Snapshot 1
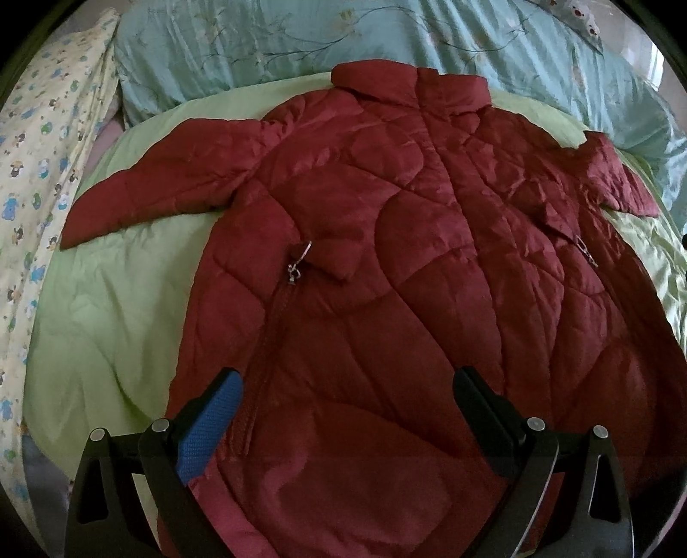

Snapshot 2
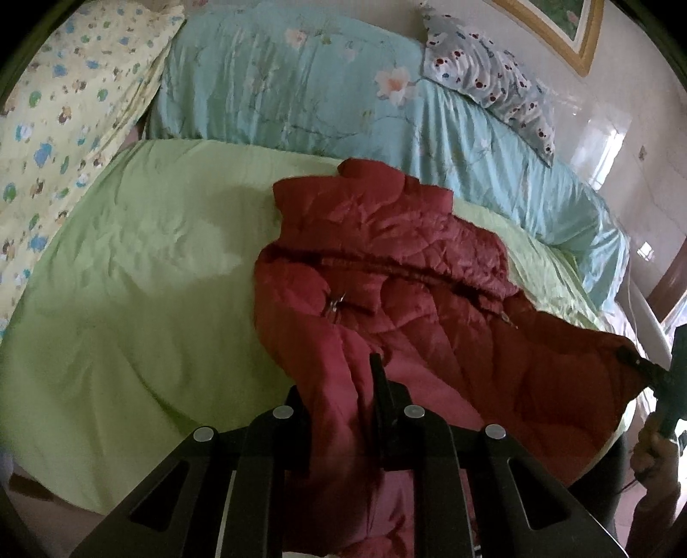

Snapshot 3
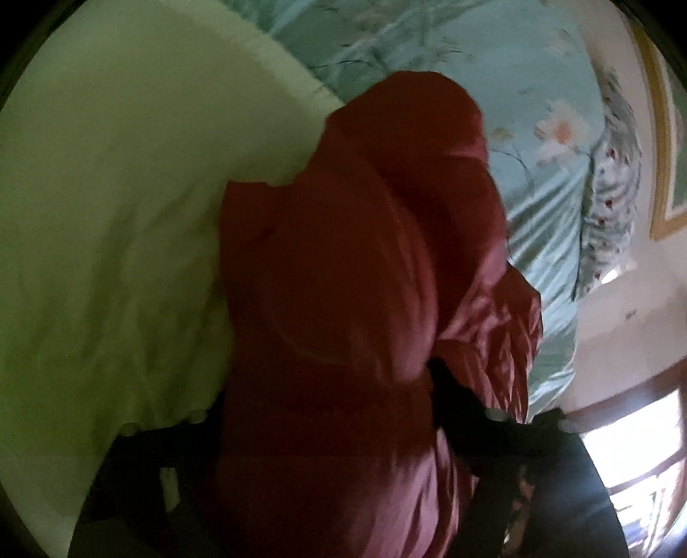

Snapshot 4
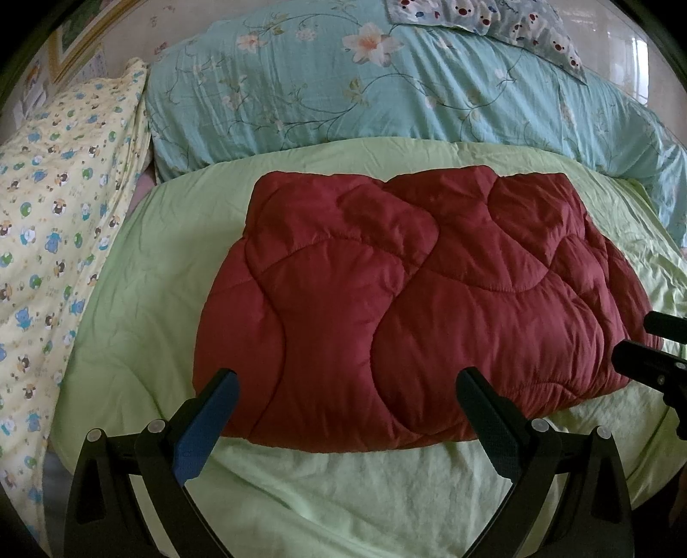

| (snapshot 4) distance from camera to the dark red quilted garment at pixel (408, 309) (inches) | 8 |
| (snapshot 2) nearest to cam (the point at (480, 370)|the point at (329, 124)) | point at (480, 370) |
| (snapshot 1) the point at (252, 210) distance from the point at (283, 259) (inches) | 3 |
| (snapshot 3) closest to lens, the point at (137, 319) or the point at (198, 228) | point at (137, 319) |
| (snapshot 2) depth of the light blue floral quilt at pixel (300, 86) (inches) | 18 |
